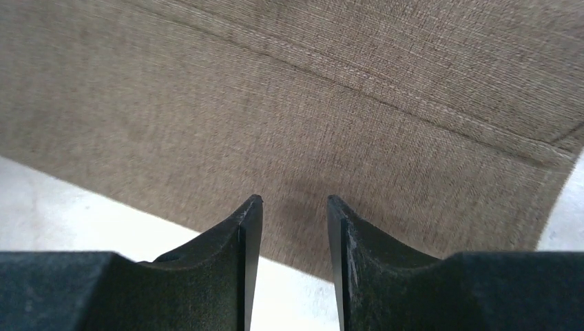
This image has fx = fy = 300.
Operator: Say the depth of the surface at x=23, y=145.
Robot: 8.2 inches
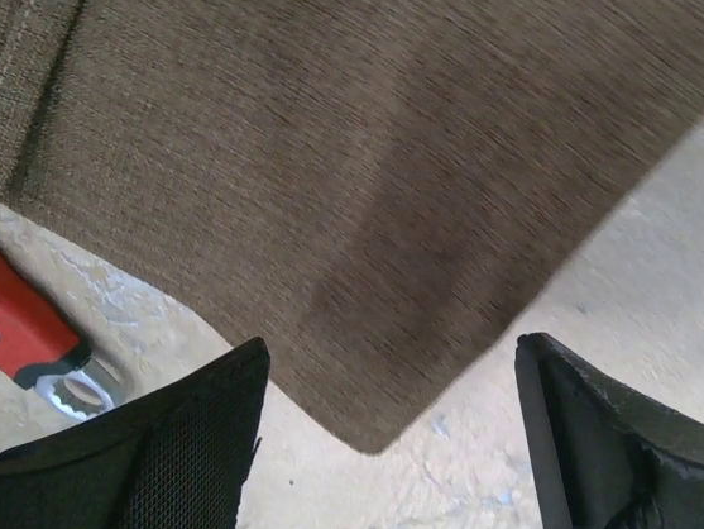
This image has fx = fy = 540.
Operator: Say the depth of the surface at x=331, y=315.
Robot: 6.9 inches
